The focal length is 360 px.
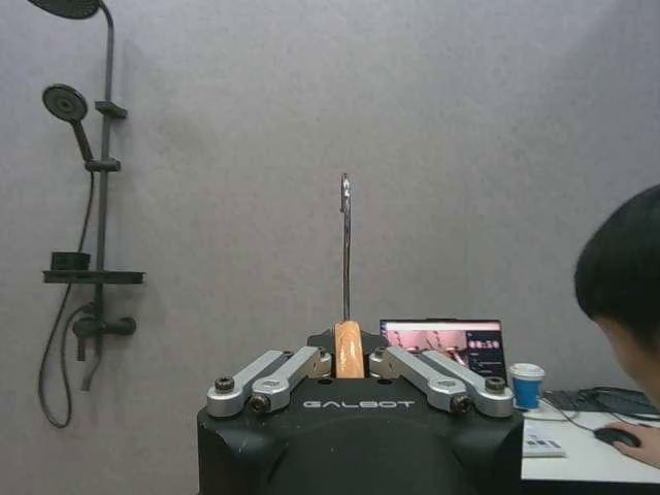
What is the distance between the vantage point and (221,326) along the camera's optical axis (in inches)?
43.30

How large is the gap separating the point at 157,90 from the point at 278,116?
1.374ft

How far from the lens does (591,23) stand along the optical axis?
1.128 meters

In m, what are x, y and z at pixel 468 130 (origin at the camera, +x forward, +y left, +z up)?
(1.111, -0.426, 0.313)

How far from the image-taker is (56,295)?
1.131 m

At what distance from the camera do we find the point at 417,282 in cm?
107.6

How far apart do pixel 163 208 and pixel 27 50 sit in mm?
718

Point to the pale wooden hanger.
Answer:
(350, 352)

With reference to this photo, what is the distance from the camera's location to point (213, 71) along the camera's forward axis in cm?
117.0

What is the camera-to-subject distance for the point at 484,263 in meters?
1.069

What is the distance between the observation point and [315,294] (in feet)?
3.581

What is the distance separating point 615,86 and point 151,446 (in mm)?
1803

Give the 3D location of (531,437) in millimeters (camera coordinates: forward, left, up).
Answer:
(773, -436, -450)

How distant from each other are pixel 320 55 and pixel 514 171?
0.710 meters

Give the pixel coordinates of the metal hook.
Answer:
[345, 242]

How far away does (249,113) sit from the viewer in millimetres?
1153
